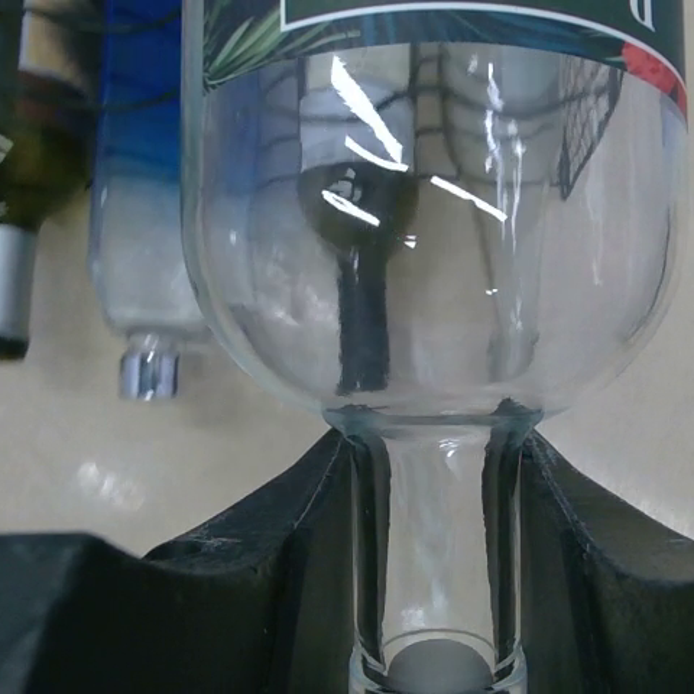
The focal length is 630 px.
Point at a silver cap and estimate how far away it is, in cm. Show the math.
Pixel: (148, 365)
Endpoints: (119, 374), (177, 374)
Size in the image = 177 − 119 = 58 px
Real size ≈ 3.0 cm
Distance from the camera = focal length × real size / size in the image = 630 × 3.0 / 58 = 32.6 cm
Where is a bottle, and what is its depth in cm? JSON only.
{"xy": [10, 122], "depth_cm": 31.8}
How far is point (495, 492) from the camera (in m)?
0.11
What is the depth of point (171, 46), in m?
0.32
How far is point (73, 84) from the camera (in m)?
0.34
